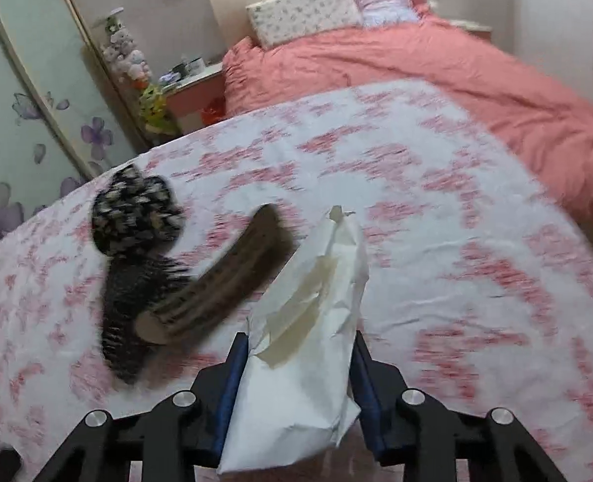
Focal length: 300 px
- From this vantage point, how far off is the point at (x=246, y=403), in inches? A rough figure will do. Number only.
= 3
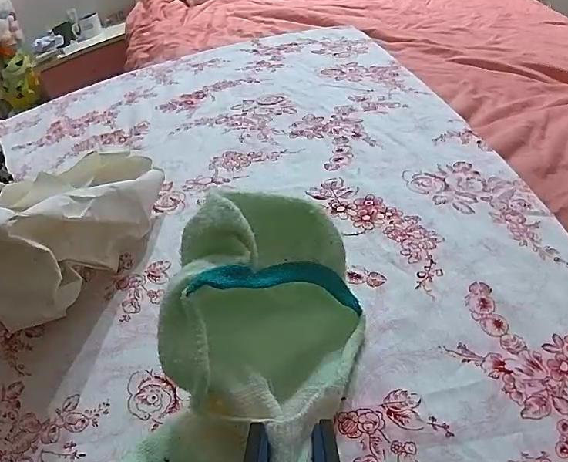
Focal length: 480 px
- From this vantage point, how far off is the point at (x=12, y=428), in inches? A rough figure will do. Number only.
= 5
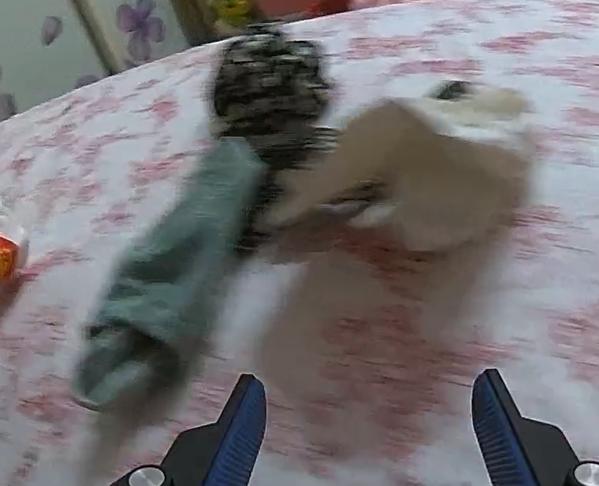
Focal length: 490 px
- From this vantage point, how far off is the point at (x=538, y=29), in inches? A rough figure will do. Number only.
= 11
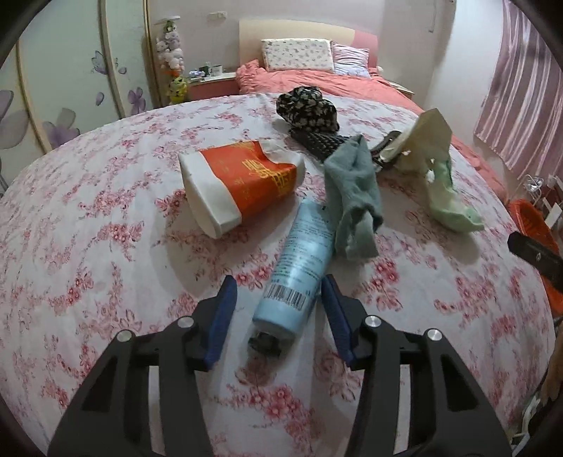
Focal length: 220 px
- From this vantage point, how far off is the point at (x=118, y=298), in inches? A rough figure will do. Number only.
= 4
